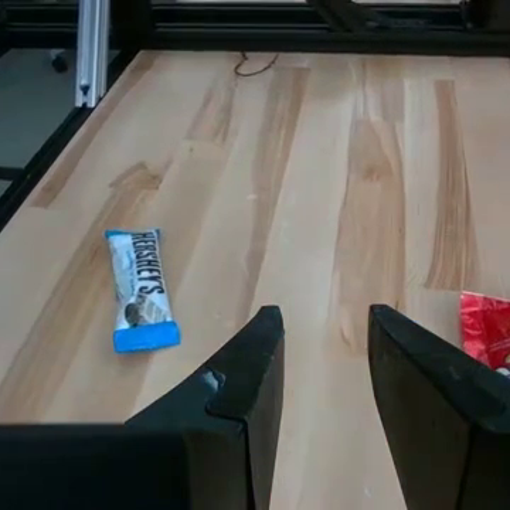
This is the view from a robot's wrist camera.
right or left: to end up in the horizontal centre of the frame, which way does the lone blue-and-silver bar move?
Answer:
right
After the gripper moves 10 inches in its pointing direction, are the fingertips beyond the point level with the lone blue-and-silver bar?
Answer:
yes
